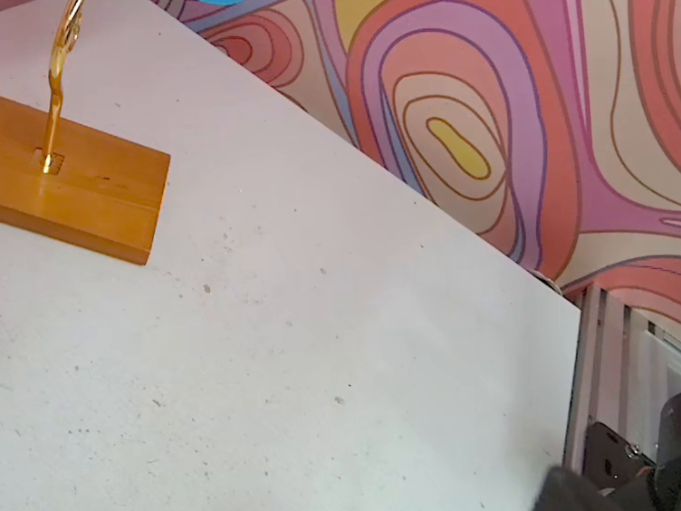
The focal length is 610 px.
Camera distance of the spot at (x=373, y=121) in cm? Its depth is about 80 centimetres.
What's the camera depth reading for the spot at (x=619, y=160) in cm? Maybe 72 centimetres.
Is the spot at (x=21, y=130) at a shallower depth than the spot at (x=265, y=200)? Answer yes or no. Yes.
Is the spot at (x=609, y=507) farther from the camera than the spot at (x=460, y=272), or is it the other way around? Looks like the spot at (x=460, y=272).
